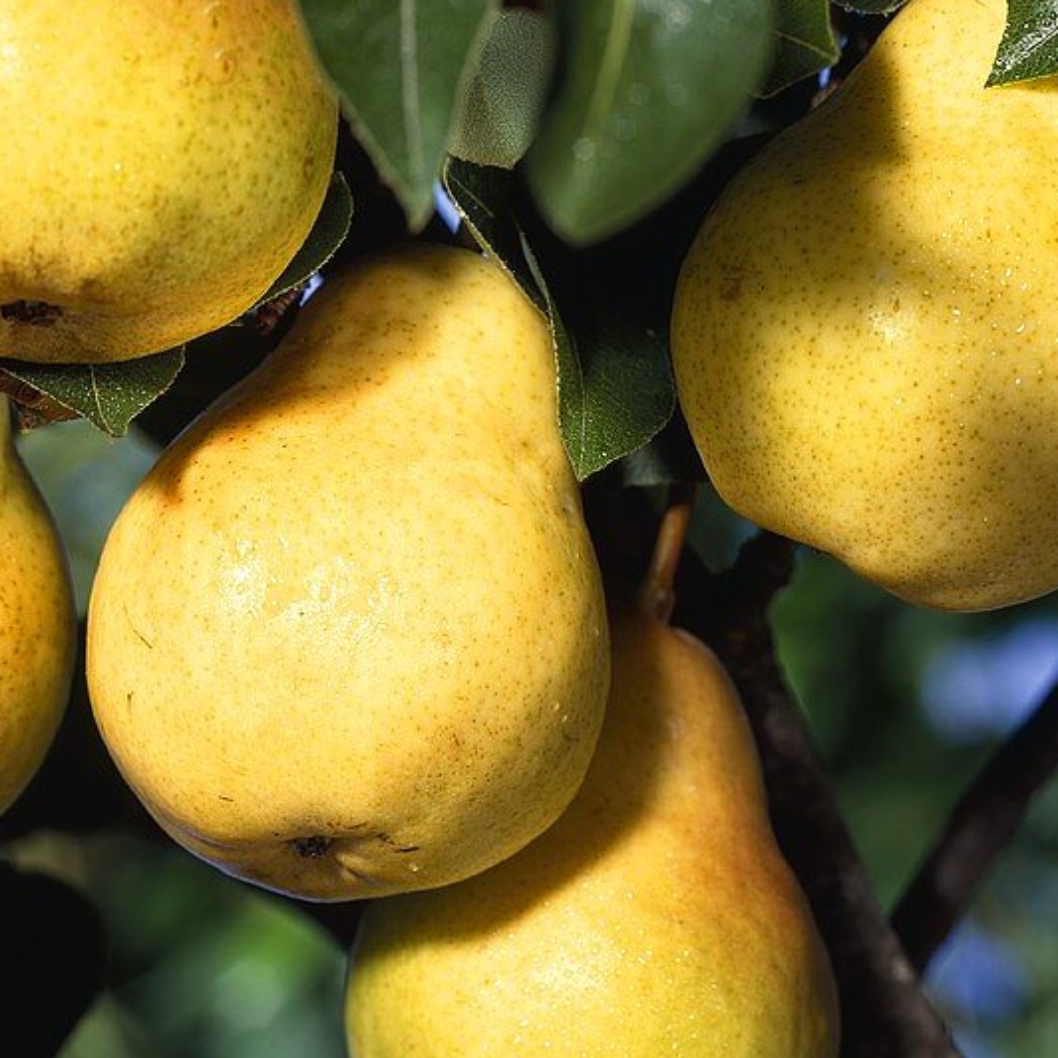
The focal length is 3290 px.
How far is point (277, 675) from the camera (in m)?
0.44
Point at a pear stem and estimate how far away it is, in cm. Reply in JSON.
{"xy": [667, 553], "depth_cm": 50.8}
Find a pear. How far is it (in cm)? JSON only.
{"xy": [951, 311], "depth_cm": 43.2}
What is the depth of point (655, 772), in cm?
49.4
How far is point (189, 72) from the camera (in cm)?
40.5
